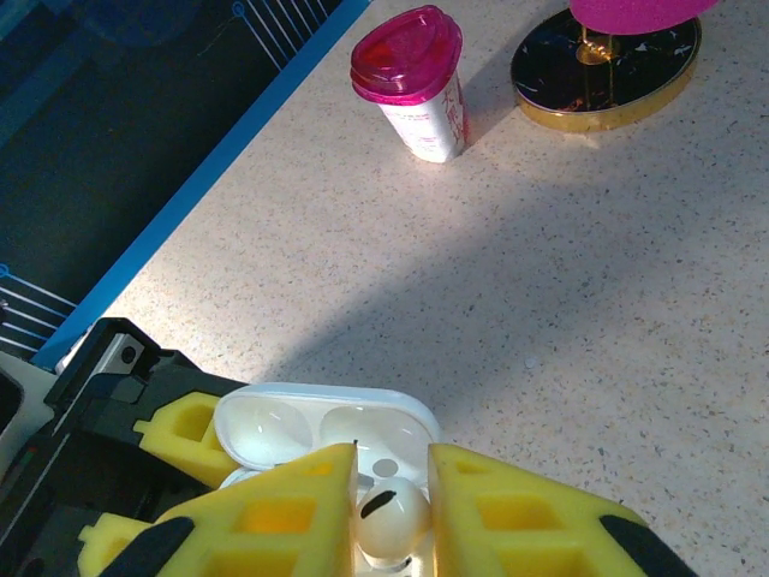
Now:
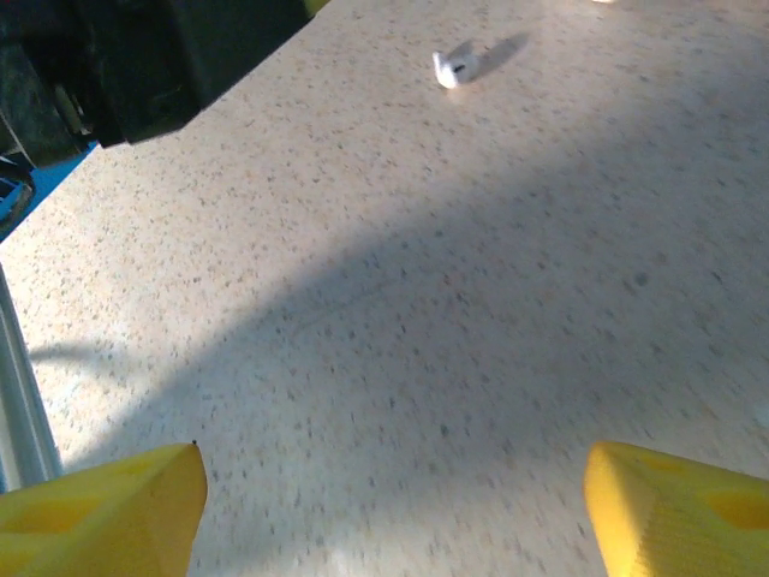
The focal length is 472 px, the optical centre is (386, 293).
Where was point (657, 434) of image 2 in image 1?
[485, 383]
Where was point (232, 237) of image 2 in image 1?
[241, 325]
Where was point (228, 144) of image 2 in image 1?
[230, 267]
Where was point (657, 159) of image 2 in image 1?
[473, 244]
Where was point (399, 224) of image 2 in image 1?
[343, 300]
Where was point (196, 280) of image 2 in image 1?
[220, 356]
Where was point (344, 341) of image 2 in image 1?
[319, 373]
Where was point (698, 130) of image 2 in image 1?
[491, 227]
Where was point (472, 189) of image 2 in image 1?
[382, 274]
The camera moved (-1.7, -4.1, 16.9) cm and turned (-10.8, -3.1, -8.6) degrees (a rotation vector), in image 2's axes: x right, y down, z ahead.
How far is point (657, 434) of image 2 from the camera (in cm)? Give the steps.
In image 1: (485, 383)
Lens distortion: small
Corrected for the turn = (485, 383) rotated by (10.8, 3.1, 8.6) degrees = (502, 309)
Parallax in x = 502 − 657 = -155 px
Pixels from centre = 502 − 386 = 116 px
Depth = (focal length × move right − pixels from centre × move ahead) / parallax = (472 × (-1.7) − 116 × 16.9) / (-155) = (-802.4 − 1960.4) / (-155) = -2762.8 / (-155) = 17.8 cm
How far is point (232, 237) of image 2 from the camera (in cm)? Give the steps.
In image 1: (241, 325)
Lens distortion: small
Corrected for the turn = (241, 325) rotated by (10.8, 3.1, 8.6) degrees = (271, 216)
Parallax in x = 271 − 232 = 39 px
Pixels from centre = 271 − 386 = -115 px
Depth = (focal length × move right − pixels from centre × move ahead) / parallax = (472 × (-1.7) − (-115) × 16.9) / 39 = (-802.4 − (-1943.5)) / 39 = 1141.1 / 39 = 29.3 cm
